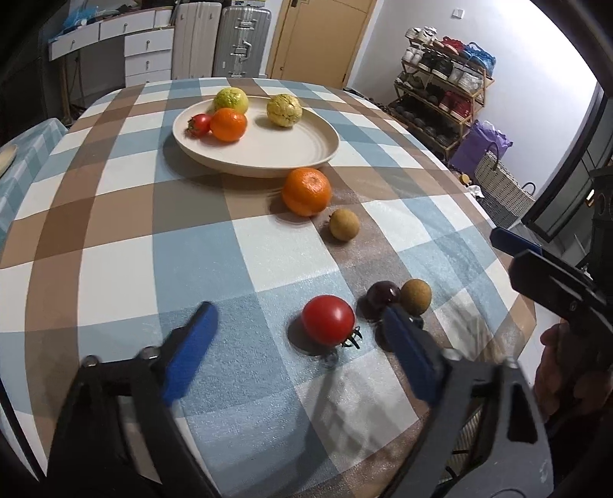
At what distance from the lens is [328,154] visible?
0.255 metres

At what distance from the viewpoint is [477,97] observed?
98.9cm

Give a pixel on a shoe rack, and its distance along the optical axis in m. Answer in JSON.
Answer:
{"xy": [441, 96], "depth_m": 1.191}

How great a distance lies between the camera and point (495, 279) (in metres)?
0.221

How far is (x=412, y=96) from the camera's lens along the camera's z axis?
1.476 metres

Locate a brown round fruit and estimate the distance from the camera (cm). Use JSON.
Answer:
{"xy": [416, 297], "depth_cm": 14.5}

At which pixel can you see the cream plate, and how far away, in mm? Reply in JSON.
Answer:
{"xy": [268, 153], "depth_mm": 247}

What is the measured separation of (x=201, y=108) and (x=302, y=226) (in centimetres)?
21.8

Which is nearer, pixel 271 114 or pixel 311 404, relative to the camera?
pixel 311 404

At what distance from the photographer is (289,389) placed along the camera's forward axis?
114 millimetres

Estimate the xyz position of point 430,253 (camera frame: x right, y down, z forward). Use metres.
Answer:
(0.132, 0.014, 0.215)

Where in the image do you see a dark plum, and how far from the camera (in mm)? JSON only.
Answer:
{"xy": [381, 294], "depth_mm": 145}

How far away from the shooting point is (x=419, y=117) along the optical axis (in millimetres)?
1398

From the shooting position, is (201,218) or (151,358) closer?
(151,358)

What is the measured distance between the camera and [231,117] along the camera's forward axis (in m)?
0.221

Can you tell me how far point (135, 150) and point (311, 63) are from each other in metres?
2.381

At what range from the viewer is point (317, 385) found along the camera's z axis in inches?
4.68

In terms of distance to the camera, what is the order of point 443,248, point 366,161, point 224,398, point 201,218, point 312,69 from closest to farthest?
1. point 224,398
2. point 201,218
3. point 443,248
4. point 366,161
5. point 312,69

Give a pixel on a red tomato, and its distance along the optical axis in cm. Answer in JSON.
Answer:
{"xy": [328, 320], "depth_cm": 12.0}

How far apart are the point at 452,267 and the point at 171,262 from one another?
258 mm

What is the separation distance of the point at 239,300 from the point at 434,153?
172.3 centimetres

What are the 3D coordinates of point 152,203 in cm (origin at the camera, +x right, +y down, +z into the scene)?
(-12.7, -3.1, 17.0)
